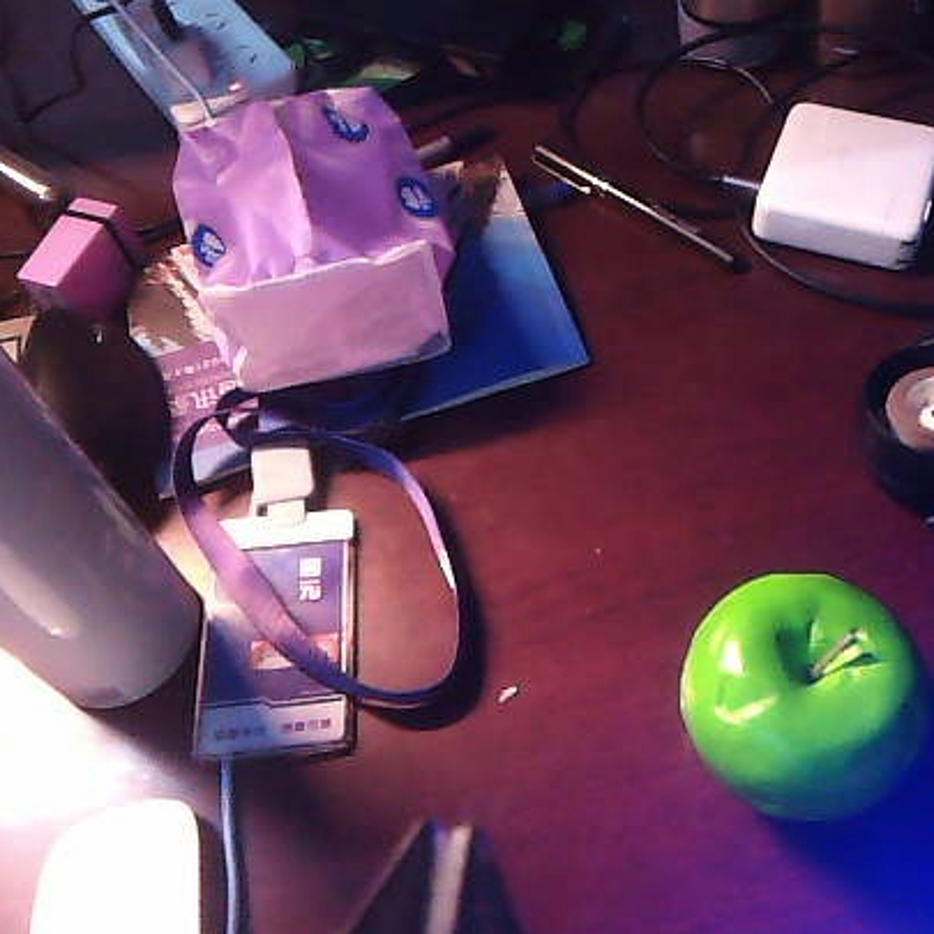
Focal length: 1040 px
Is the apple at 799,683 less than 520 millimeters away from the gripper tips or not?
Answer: Yes
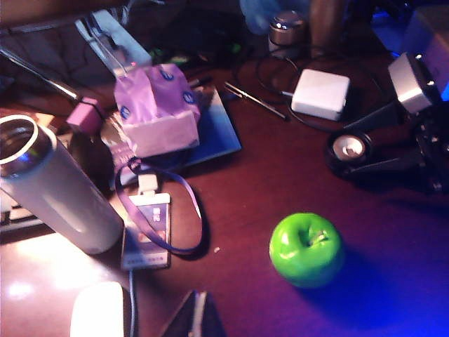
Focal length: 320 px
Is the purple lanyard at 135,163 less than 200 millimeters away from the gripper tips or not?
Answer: No
